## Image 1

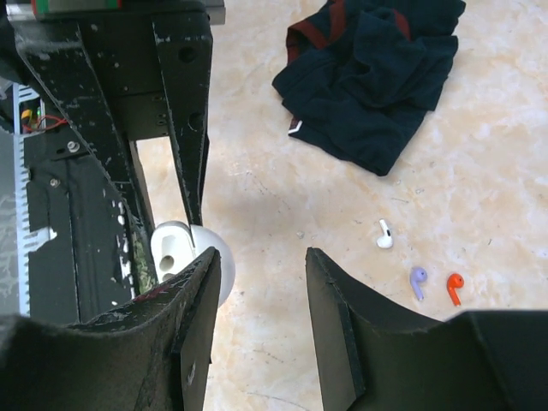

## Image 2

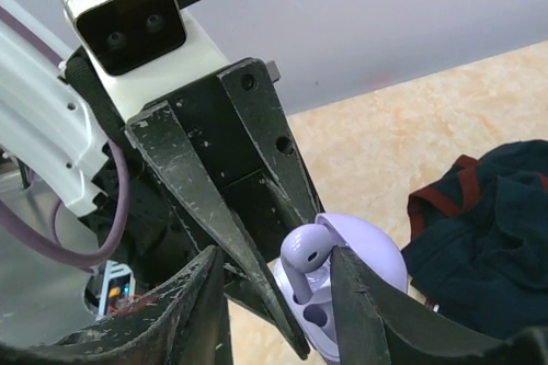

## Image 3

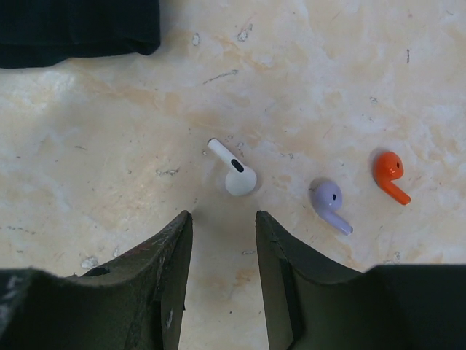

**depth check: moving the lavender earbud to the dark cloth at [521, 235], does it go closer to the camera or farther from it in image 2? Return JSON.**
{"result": "farther"}

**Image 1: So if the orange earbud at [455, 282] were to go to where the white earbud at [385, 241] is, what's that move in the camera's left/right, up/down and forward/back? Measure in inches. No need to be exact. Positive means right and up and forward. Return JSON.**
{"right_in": -3, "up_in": 2, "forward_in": 1}

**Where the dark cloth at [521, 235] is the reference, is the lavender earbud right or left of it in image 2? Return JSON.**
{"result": "left"}

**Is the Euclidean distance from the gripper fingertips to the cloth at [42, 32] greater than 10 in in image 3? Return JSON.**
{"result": false}

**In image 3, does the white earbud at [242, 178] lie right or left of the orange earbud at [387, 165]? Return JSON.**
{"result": "left"}

